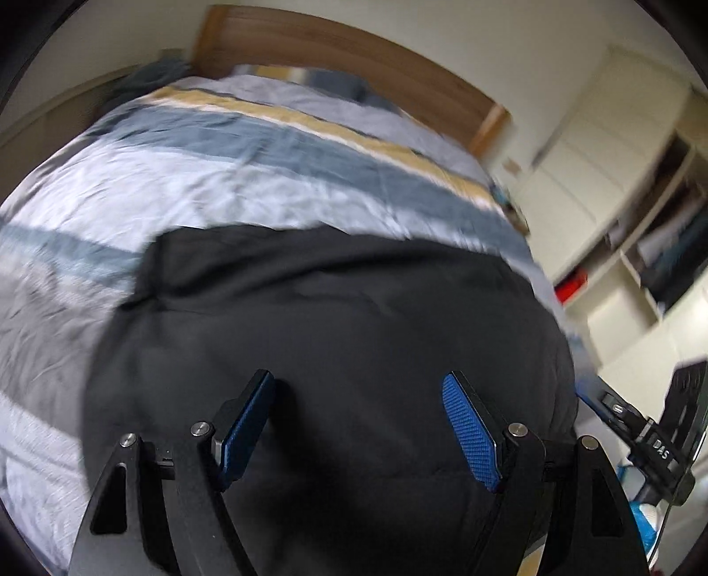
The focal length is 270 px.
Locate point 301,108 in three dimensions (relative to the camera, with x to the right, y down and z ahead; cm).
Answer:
(-24.0, -80.2, 91.0)

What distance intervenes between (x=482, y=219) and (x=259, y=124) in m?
0.852

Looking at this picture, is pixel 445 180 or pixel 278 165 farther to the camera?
pixel 445 180

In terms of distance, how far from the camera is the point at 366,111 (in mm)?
1019

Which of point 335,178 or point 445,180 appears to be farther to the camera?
point 445,180

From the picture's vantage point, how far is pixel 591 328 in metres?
1.433

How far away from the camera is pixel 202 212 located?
0.370m

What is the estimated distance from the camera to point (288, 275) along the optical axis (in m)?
0.178

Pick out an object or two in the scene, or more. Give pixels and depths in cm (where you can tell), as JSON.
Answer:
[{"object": "bed", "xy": [248, 177], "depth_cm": 47.8}, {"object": "black garment", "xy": [336, 328]}]

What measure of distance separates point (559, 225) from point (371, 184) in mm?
1492

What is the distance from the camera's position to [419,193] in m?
0.784

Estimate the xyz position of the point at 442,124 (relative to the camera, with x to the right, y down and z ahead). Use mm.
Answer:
(495, -1056, 1323)

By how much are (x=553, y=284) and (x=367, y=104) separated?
4.987 ft

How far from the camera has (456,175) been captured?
3.784 feet

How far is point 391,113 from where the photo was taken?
106.3cm

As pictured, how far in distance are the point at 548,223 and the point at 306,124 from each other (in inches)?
64.18

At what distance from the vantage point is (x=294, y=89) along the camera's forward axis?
90.6 centimetres

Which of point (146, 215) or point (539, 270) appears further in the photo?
point (539, 270)
